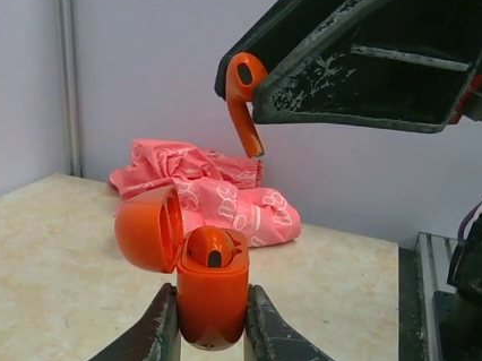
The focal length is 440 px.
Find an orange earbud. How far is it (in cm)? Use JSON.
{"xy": [247, 72], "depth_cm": 13.2}
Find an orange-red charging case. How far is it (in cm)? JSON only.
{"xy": [209, 257], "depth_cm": 11.8}
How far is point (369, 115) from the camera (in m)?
0.153
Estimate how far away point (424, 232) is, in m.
0.790
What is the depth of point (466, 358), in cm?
48.0
